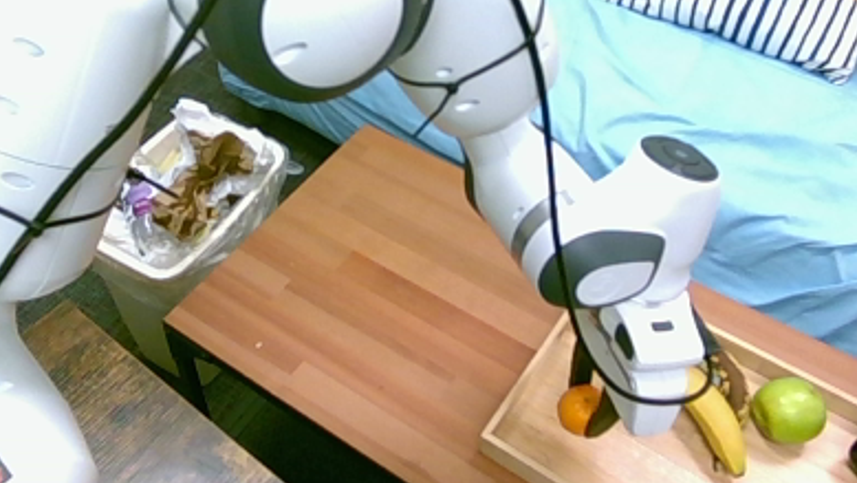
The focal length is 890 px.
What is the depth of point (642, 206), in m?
0.726
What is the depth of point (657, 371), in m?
0.796
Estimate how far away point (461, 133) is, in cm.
57.4
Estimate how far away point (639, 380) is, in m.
0.796
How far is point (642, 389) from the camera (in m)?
0.795
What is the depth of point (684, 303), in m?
0.814
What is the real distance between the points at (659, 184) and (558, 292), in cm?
12.2
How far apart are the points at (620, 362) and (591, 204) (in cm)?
19.7
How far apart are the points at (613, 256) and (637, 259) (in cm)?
2.2
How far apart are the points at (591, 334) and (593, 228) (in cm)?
22.7
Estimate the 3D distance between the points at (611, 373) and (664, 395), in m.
0.074
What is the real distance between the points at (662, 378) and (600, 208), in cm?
18.1
